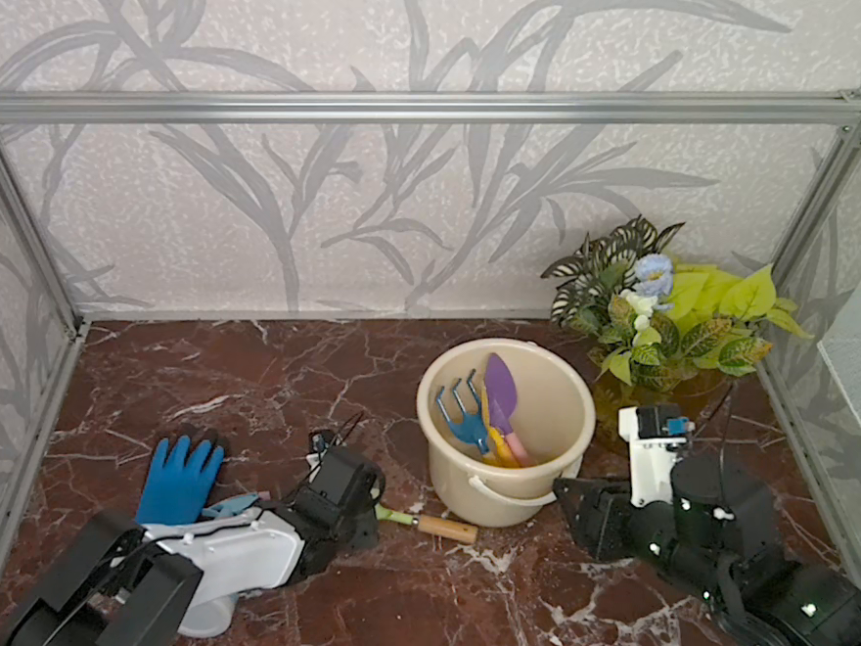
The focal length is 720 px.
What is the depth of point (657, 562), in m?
0.62
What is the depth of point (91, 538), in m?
0.51
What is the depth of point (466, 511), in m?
0.97
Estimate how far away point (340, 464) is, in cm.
74.7
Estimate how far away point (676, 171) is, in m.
1.07
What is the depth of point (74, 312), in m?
1.25
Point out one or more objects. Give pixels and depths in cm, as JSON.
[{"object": "potted green plant", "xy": [662, 325], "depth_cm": 92.2}]
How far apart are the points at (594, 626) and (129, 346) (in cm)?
82.7
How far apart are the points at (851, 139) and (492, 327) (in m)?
0.57
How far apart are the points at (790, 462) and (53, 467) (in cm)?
107.5
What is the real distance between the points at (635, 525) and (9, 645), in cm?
50.4
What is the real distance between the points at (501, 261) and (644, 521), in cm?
64.2
